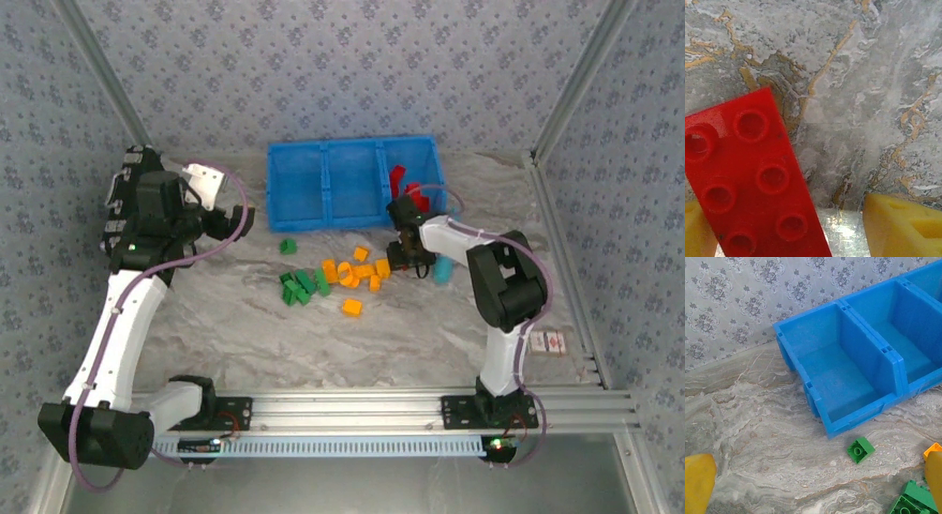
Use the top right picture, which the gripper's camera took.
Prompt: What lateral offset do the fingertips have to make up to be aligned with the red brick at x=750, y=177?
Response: Left by 1.2 centimetres.

